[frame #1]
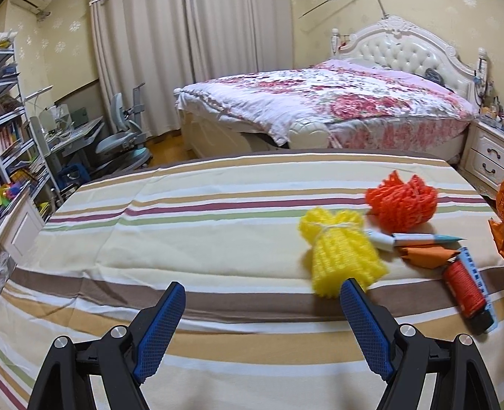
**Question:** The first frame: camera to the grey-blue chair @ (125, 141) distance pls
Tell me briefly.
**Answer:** Estimated at 175.0 cm.

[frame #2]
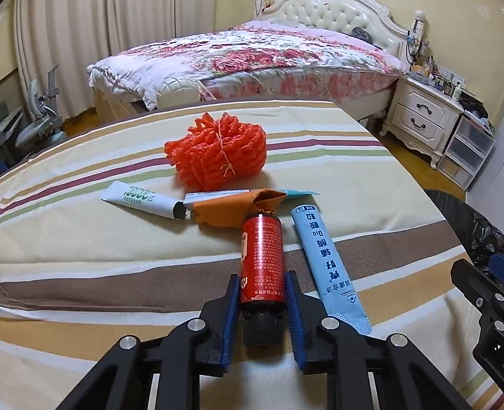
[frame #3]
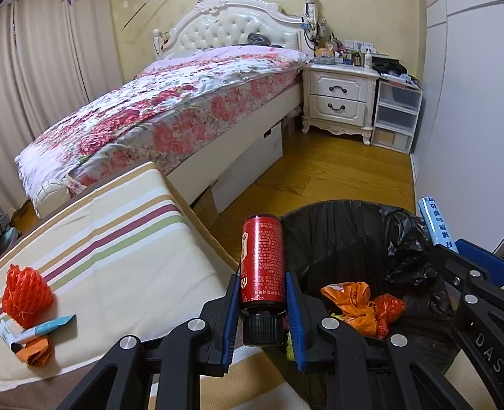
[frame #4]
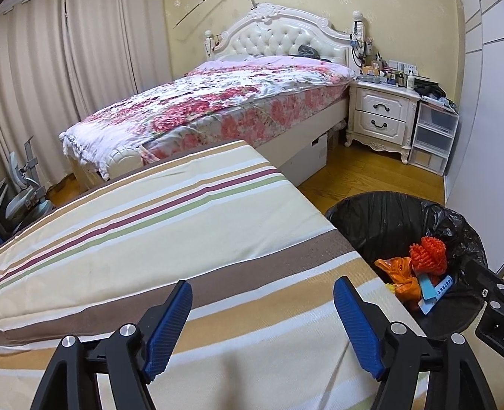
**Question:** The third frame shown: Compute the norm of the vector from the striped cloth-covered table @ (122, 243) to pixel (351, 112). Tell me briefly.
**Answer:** The distance is about 163.9 cm.

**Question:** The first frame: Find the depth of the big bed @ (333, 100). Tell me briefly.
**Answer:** Approximately 61.7 cm.

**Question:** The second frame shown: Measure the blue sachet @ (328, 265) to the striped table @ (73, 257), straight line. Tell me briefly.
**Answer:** ~18.5 cm

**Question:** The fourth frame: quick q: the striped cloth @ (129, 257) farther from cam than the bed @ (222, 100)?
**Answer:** No.

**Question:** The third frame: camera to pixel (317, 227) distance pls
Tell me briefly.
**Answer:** Its depth is about 30.0 cm.

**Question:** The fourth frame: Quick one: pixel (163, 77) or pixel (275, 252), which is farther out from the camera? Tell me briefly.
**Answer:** Pixel (163, 77).

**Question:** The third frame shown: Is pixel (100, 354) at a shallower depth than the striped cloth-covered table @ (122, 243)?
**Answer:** Yes.

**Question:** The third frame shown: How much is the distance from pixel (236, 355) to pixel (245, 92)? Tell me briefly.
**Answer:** Roughly 102.4 cm.

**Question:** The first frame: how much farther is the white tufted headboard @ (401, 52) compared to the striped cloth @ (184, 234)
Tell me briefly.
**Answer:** Roughly 127.6 cm farther from the camera.

